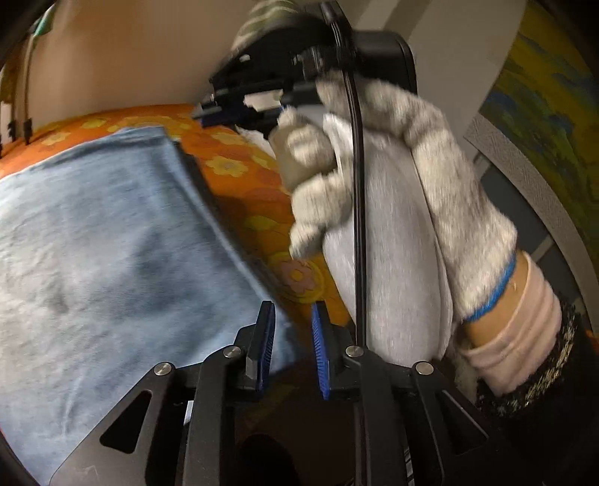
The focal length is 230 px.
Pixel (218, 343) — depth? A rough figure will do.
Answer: 11 centimeters.
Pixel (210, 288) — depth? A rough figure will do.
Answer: 13 centimeters.
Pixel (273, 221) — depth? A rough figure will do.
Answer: 26 centimeters.
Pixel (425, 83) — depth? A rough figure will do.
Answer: 69 centimeters.
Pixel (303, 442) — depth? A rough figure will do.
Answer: 11 centimeters.
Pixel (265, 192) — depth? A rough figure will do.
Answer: 30 centimeters.
